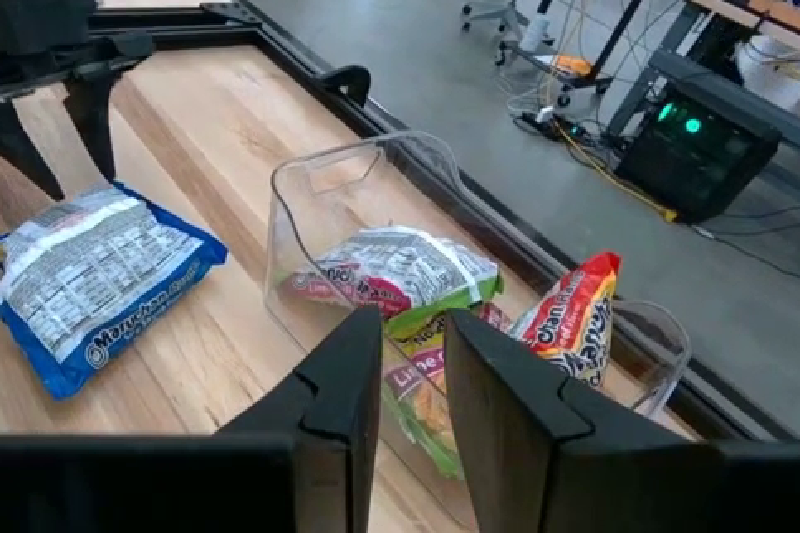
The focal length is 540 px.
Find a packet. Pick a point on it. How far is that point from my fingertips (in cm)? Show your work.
Where the fingertips would meet: pixel (416, 330), depth ≈ 10.9 cm
Packet: pixel (105, 259), depth ≈ 32.8 cm
Forward = object depth - fingertip depth = 32.8 - 10.9 = 21.9 cm
Right of the fingertips ≈ -16.9 cm
Down from the fingertips ≈ -0.6 cm
Straight-line distance = √(forward² + right² + down²) = √(21.9² + (-16.9)² + (-0.6)²) = 27.7 cm
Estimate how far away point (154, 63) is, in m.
0.61
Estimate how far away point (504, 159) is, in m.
2.60
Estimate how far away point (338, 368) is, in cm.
7.6
